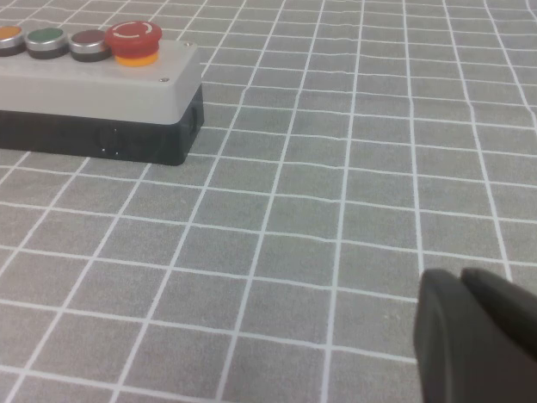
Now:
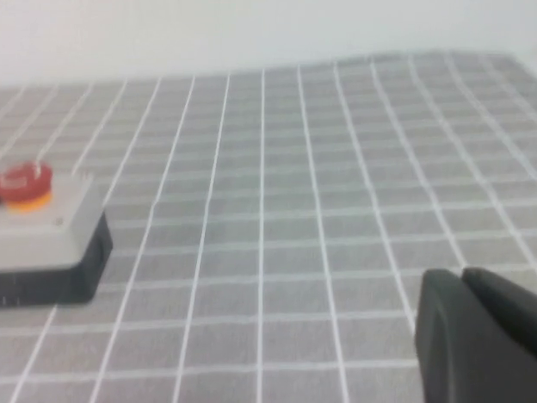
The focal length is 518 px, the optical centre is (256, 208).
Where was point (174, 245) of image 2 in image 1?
[262, 128]
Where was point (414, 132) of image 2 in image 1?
[522, 54]
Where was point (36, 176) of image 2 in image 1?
[148, 31]
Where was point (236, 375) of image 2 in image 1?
[312, 243]
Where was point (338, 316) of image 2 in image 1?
[418, 210]
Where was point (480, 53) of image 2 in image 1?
out of view
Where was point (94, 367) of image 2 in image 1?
[182, 217]
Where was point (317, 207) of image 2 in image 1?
[410, 112]
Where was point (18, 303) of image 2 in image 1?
[116, 155]
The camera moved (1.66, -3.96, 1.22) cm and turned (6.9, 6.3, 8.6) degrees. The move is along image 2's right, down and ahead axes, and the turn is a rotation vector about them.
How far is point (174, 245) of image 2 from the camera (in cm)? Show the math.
Same point in image 1: (262, 128)
Lens distortion: small
Corrected for the turn = (262, 128) rotated by (-6.9, -6.3, -8.6) degrees = (198, 195)
Parallax in y = 195 - 245 = -50 px
Pixels from centre = 195 - 208 = -13 px
Depth = (focal length * move down - pixels from centre * move ahead) / parallax = (518 * (-3.96) - (-13) * 1.22) / (-50) = (-2051.28 - (-15.86)) / (-50) = -2035.42 / (-50) = 40.7 cm
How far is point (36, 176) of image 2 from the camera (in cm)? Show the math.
Same point in image 1: (148, 31)
Lens distortion: small
Corrected for the turn = (148, 31) rotated by (-6.9, -6.3, -8.6) degrees = (71, 116)
Parallax in y = 116 - 176 = -60 px
Pixels from centre = 116 - 208 = -92 px
Depth = (focal length * move down - pixels from centre * move ahead) / parallax = (518 * (-3.96) - (-92) * 1.22) / (-60) = (-2051.28 - (-112.24)) / (-60) = -1939.04 / (-60) = 32.3 cm
